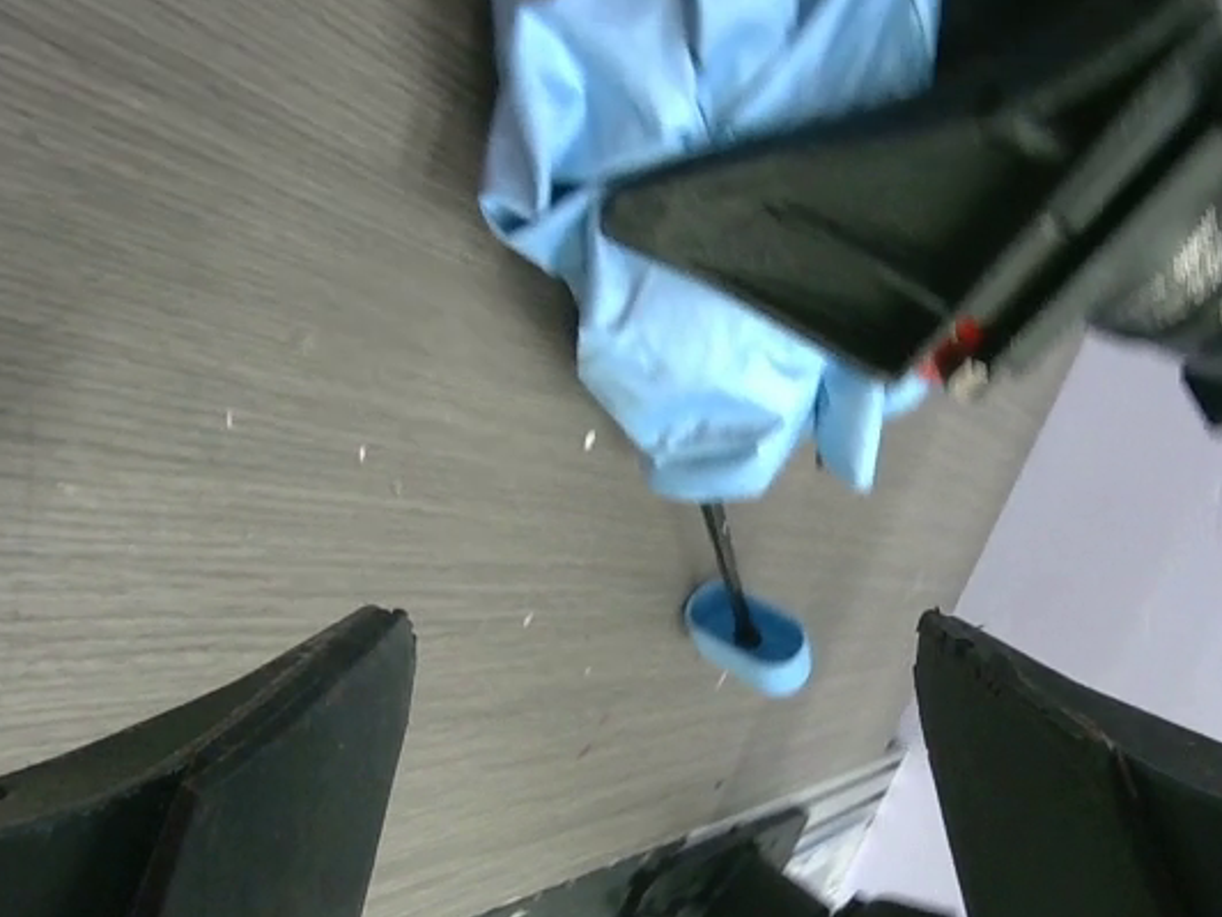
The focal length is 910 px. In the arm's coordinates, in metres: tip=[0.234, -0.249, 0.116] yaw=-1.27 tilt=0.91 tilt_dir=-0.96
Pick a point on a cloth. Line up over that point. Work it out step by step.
Cloth: at (630, 72)
Where the gripper would land: (307, 435)
Offset right in the picture ~ 0.060 m
Offset up in the picture ~ 0.071 m
Picture right, in the arm's axes = (cos(yaw), sin(yaw)) = (cos(-1.27), sin(-1.27)) = (0.296, -0.955)
Picture up, in the arm's axes = (-sin(yaw), cos(yaw)) = (0.955, 0.296)
Move = offset right * picture right + offset up * picture up = 0.060 * (0.296, -0.955) + 0.071 * (0.955, 0.296) = (0.086, -0.036) m
Goal = tip + move = (0.234, -0.249) + (0.086, -0.036) = (0.320, -0.285) m
Length of the move = sqrt(0.086**2 + (-0.036)**2) = 0.093 m
Already lined up (within 0.02 m)? 0.093 >= 0.02, so no
